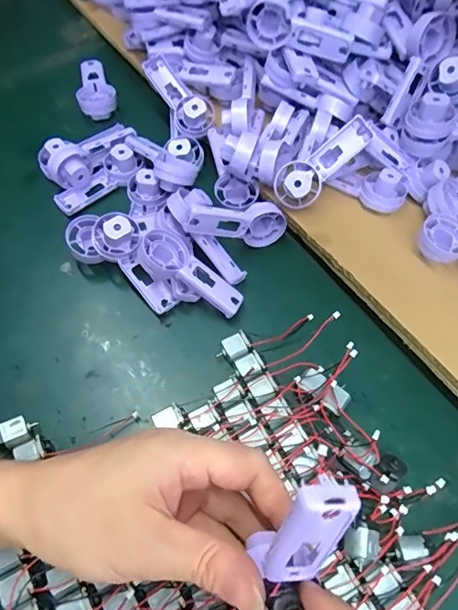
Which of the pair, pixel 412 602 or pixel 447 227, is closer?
pixel 412 602

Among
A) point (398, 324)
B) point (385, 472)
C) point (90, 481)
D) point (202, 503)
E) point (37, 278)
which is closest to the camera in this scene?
point (90, 481)

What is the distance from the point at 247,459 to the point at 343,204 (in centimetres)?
26.9

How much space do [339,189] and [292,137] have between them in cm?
6.5

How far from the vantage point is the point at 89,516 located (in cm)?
19.7

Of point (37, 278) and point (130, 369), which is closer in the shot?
point (130, 369)

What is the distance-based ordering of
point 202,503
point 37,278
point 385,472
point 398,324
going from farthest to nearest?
point 37,278, point 398,324, point 385,472, point 202,503

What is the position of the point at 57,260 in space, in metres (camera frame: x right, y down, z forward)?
(-0.152, -0.039, 0.400)

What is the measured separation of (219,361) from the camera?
0.36 m

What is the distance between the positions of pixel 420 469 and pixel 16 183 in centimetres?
43.8

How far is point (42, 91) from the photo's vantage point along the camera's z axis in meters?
0.53

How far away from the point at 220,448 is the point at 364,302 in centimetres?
19.8

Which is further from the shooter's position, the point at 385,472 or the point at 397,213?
the point at 397,213

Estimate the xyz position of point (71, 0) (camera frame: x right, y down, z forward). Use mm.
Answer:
(-207, -401, 595)

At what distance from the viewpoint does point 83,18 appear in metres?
0.59

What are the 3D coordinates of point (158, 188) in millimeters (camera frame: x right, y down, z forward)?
(-66, -108, 419)

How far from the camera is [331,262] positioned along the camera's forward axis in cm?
37.9

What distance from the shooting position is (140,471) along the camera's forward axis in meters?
0.20

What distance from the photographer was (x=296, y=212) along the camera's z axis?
39.9 centimetres

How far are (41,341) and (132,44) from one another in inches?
14.41

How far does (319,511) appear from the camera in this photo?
0.17m

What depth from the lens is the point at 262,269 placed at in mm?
406

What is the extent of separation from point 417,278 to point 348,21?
9.43 inches
